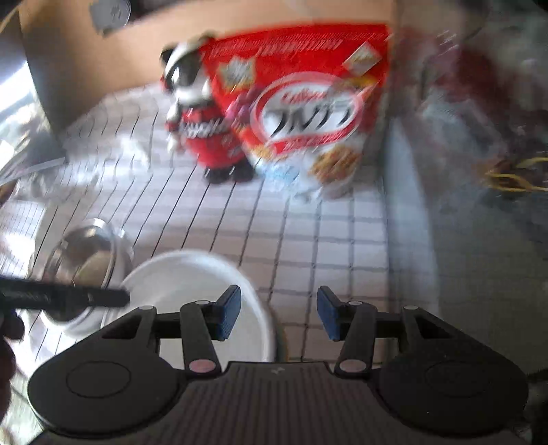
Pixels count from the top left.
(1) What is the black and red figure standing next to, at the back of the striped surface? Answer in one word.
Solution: Bag
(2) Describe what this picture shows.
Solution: A black gripper is over a striped surface that holds bowls, a bright red bag and a small black, white and red figure.
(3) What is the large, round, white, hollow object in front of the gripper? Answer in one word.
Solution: Bowl
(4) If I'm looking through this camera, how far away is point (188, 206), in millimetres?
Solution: 405 millimeters
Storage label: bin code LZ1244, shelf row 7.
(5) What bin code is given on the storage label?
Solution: The bin code is LZ1244.
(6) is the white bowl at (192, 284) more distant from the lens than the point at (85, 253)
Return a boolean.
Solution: false
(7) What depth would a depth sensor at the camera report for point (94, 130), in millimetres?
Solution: 454 millimeters
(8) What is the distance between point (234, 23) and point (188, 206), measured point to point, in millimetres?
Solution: 307 millimeters
